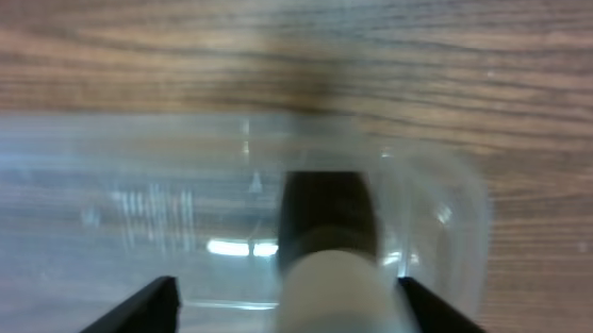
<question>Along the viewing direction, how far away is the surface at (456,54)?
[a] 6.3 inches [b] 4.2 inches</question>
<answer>[a]</answer>
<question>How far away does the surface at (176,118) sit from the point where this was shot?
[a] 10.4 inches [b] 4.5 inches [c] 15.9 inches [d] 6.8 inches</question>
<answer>[d]</answer>
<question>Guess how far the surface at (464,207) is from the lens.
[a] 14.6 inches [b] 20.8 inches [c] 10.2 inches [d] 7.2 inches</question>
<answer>[d]</answer>
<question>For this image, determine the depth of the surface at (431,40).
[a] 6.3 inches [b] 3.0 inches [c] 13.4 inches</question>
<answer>[a]</answer>
